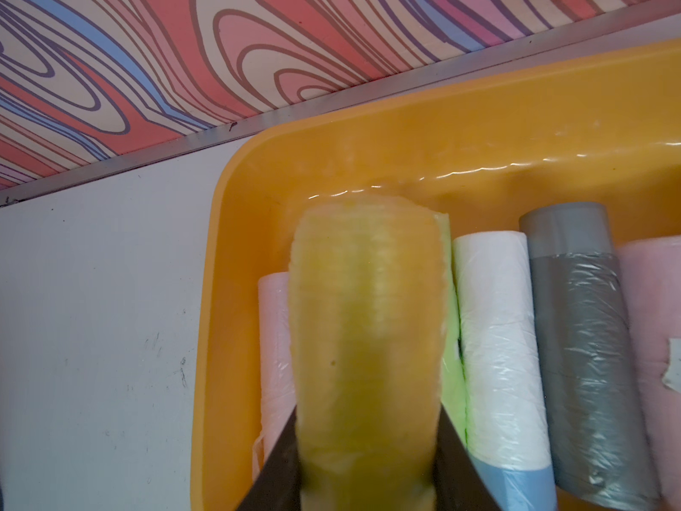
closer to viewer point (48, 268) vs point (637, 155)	point (637, 155)
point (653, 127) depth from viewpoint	170 mm
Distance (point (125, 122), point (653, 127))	462 mm
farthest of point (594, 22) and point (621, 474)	point (594, 22)
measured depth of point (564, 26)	241 mm
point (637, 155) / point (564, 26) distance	141 mm
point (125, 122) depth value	321 mm
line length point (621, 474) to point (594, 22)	318 mm
